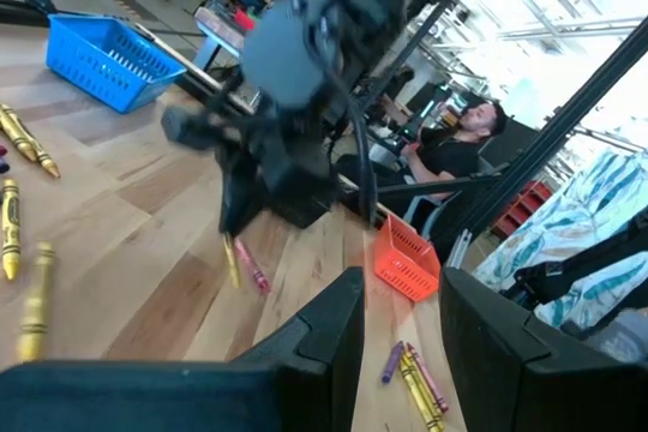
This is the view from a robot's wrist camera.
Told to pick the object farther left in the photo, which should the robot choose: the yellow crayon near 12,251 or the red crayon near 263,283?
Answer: The yellow crayon
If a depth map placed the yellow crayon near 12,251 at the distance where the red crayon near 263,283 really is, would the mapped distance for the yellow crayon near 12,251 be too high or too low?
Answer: Too high
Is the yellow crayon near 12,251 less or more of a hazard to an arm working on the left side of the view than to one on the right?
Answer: More
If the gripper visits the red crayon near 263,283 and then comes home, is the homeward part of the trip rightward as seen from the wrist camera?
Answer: Yes
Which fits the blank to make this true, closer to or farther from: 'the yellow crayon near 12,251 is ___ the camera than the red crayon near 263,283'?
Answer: Closer to
